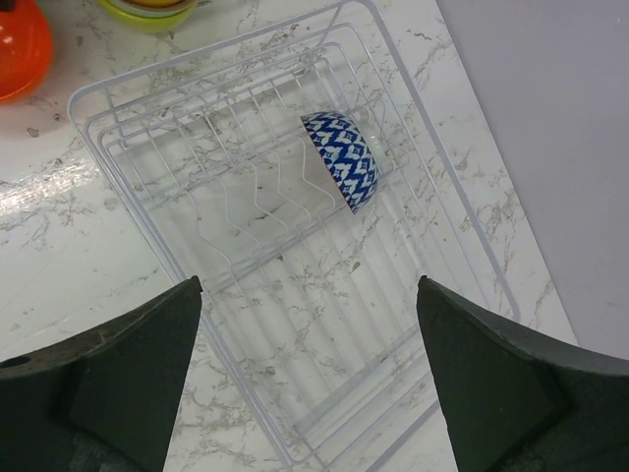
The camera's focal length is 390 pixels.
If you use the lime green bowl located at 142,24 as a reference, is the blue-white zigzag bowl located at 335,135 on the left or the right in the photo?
right
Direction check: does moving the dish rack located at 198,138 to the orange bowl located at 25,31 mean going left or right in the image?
left
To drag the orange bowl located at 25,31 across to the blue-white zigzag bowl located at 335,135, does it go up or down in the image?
down
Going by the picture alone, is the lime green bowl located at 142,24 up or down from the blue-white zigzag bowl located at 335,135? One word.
up
